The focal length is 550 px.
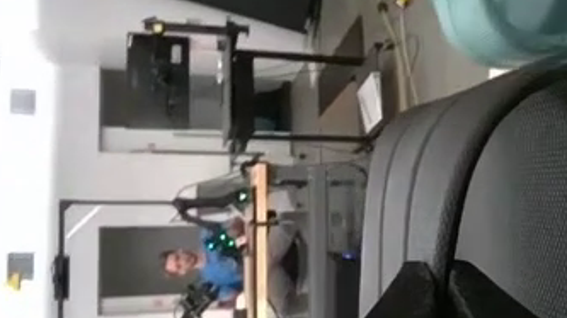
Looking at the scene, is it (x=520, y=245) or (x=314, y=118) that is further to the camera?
(x=314, y=118)

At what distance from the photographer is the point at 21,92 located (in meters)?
4.500

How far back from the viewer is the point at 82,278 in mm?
4454

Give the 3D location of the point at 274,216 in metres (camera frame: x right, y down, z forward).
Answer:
(-0.038, 0.351, 3.377)

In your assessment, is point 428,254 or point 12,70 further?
point 12,70

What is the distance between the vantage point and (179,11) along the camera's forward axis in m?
4.897

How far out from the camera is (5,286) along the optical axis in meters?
4.022

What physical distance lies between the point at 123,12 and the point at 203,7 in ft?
2.048

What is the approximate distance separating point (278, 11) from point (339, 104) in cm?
127.8

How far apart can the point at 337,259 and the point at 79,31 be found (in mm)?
2905

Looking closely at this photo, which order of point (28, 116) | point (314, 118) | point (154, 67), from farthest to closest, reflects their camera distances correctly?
point (314, 118)
point (28, 116)
point (154, 67)

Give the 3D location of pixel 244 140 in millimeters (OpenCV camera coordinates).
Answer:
(-215, -107, 3409)

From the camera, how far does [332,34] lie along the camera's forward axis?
4.798 m

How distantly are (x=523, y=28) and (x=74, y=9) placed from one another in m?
4.834

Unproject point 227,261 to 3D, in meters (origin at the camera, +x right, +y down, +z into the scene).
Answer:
(-0.347, 0.666, 3.675)

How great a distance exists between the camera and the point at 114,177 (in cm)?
478.9

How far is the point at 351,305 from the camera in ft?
9.755

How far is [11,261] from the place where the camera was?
13.295ft

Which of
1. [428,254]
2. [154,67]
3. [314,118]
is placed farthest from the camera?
[314,118]

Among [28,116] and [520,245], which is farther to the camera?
[28,116]

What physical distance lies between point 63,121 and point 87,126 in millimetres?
170

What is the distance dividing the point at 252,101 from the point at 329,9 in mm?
1921

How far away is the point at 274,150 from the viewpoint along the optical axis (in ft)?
12.664
